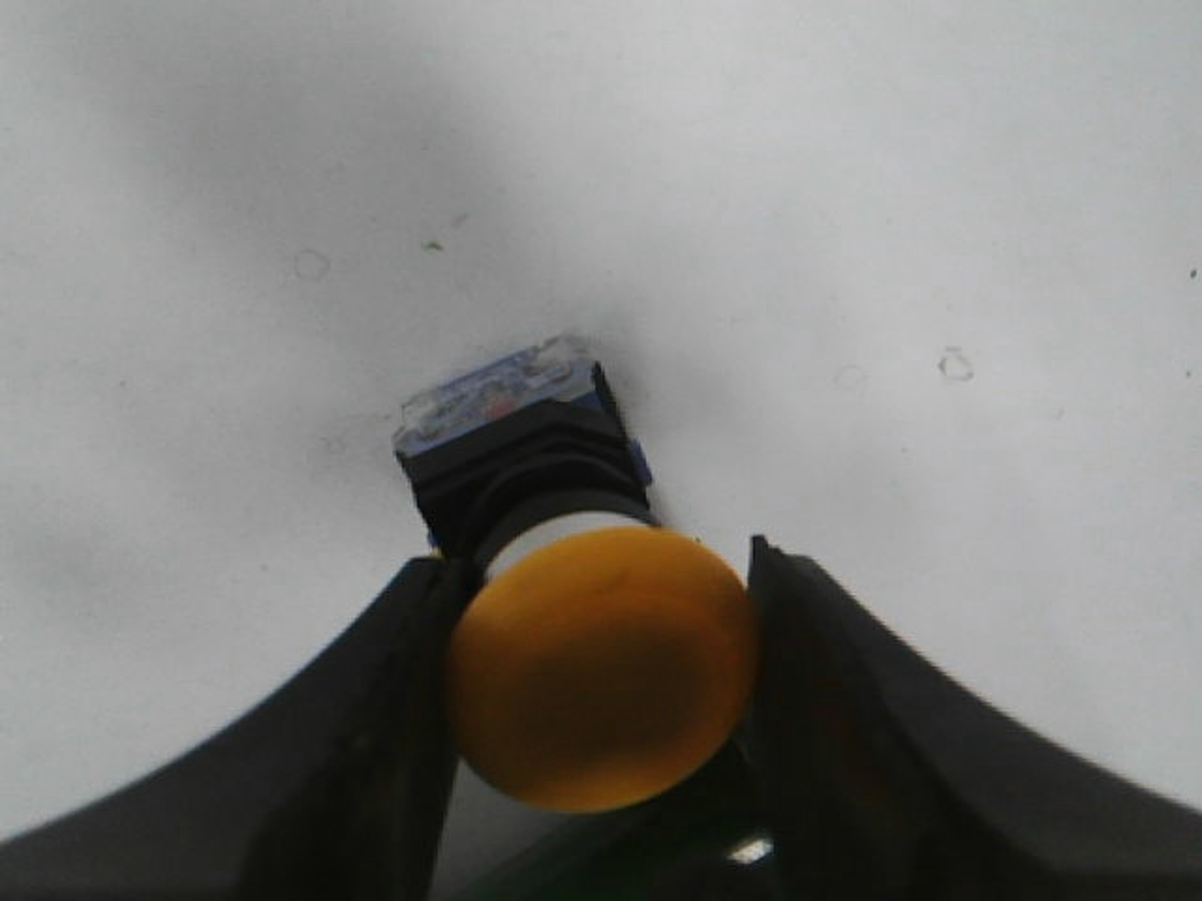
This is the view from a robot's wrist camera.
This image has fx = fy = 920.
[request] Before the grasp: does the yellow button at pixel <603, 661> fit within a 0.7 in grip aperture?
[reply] no
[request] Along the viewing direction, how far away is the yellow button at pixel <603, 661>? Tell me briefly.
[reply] Along the camera's viewing axis, the yellow button at pixel <603, 661> is 0.105 m out.
